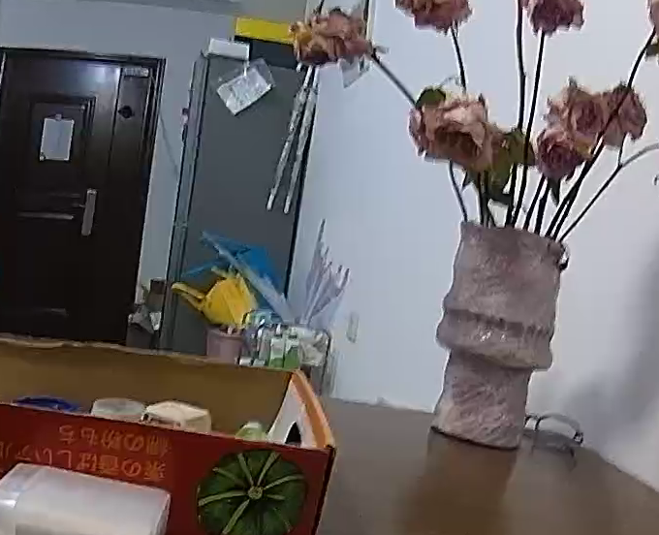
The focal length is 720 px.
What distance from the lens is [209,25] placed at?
4864mm

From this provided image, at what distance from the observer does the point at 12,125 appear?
4.622 metres

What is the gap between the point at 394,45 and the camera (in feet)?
6.997

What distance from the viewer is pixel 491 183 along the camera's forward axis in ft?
2.474

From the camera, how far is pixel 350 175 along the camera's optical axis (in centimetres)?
248.8

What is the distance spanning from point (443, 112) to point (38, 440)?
457 millimetres

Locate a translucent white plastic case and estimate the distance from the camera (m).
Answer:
(75, 531), 0.289 m

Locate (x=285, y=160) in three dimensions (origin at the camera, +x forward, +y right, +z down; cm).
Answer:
(329.7, -18.7, -49.3)

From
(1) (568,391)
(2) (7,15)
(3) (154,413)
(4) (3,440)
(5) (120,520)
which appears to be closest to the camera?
(5) (120,520)

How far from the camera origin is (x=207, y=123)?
3.229 meters

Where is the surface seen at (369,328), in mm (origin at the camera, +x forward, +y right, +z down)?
(2006, 111, 165)

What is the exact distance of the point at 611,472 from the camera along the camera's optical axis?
763 mm

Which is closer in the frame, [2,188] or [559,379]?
[559,379]

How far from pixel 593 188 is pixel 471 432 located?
1.388ft

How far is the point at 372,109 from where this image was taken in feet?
7.621

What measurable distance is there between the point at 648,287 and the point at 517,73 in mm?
607

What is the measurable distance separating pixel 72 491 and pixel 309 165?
9.758ft

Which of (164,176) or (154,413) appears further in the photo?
(164,176)
